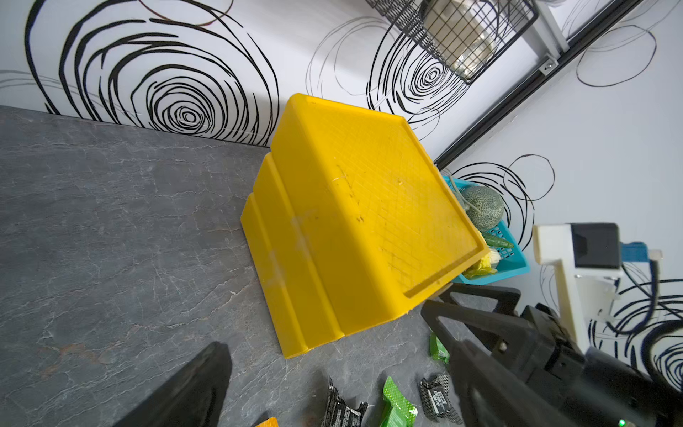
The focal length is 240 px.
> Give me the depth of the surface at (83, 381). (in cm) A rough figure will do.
22 centimetres
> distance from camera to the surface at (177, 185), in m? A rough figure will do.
0.35 metres
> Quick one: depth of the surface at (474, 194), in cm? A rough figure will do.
64 centimetres
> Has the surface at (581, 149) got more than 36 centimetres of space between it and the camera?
yes
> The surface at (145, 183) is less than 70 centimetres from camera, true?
yes
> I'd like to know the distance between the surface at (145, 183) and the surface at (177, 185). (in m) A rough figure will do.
0.04 metres
